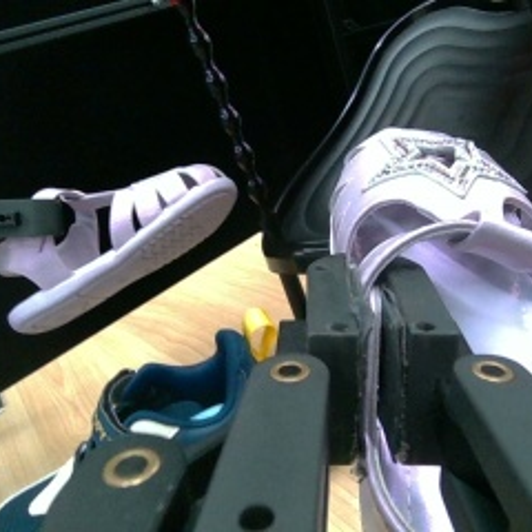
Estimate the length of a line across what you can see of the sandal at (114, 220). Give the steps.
Physical size ~ 14.1 cm
Endpoints: (21, 276), (208, 166)
Apparent size = sqrt((208 - 21)**2 + (276 - 166)**2) = 217 px
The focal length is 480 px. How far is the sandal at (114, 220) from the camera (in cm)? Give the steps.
Distance from the camera = focal length * physical size / apparent size = 480 * 14.1 / 217 = 31.2 cm
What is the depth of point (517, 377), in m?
0.07
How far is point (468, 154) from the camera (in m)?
0.15
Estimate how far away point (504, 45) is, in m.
0.37
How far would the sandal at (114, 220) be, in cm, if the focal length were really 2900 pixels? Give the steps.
Distance from the camera = focal length * physical size / apparent size = 2900 * 14.1 / 217 = 188.4 cm
